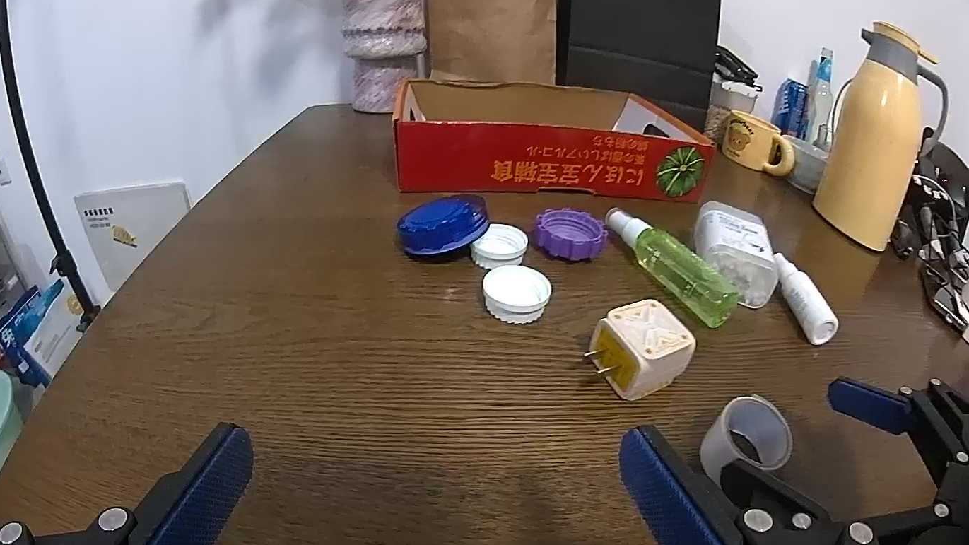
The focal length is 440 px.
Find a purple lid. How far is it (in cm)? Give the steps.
Location: (565, 232)
Endpoints: (535, 226), (605, 242)
Apparent size = sqrt((605 - 535)**2 + (242 - 226)**2) = 72 px
True size ~ 5.2 cm
Depth = focal length * true size / apparent size = 440 * 5.2 / 72 = 31.8 cm
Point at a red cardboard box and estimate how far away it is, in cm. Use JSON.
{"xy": [459, 136], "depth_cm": 35.9}
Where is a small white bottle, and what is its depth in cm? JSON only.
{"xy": [804, 299], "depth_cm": 24.1}
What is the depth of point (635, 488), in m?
0.097
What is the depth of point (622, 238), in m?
0.318
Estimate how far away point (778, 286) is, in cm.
28.7
